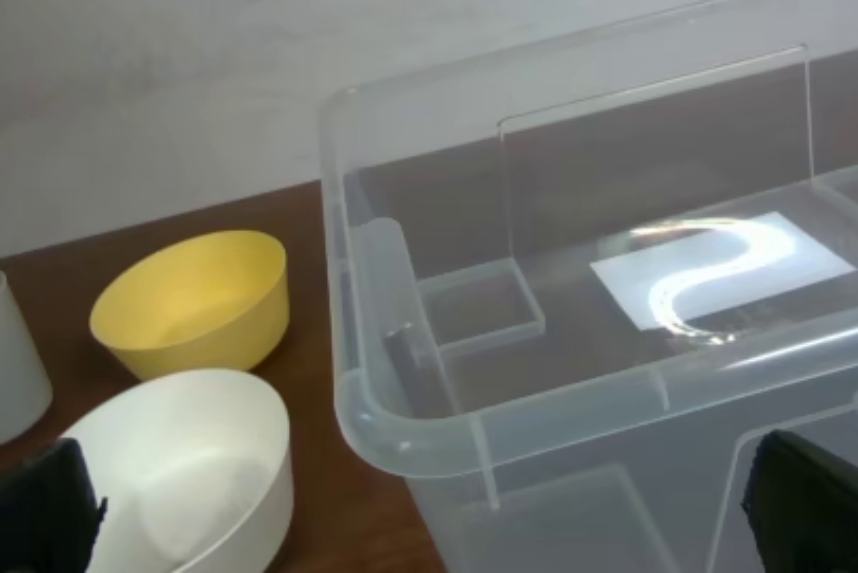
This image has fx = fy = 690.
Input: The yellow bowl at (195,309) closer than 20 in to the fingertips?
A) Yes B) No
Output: A) Yes
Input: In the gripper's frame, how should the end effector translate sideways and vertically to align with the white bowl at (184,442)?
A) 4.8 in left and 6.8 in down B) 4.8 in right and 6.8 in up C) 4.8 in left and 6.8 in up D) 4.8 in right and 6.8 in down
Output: A) 4.8 in left and 6.8 in down
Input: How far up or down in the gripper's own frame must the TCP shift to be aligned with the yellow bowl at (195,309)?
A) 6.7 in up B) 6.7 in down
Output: B) 6.7 in down
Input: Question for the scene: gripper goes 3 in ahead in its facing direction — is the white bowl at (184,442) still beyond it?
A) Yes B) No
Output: A) Yes
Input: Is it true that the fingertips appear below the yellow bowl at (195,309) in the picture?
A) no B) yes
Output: B) yes
